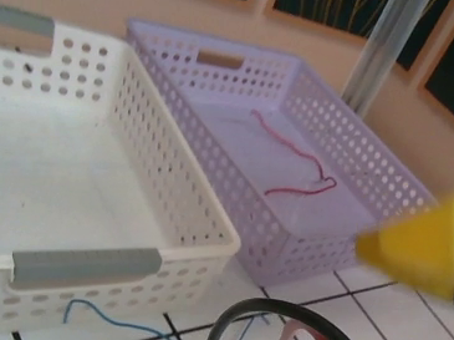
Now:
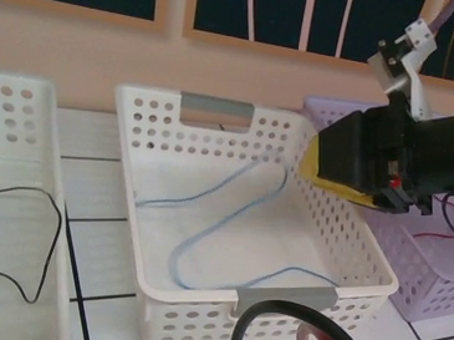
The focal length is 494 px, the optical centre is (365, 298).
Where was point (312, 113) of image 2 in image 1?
[139, 42]
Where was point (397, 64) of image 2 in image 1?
moved
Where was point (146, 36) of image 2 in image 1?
out of view
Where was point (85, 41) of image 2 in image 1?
out of view
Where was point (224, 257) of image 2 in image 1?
[17, 213]
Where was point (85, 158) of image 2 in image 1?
out of view
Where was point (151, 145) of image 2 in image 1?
out of view
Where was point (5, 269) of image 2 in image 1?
out of view
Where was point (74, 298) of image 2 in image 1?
out of view
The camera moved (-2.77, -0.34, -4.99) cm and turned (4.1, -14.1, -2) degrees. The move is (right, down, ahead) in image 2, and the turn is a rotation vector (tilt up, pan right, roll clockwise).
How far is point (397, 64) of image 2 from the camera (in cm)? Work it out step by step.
In image 1: it moved, so can't triangulate
Depth ≈ 37.2 cm
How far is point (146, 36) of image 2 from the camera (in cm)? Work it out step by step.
In image 1: out of view, so can't triangulate
Depth ≈ 55.3 cm
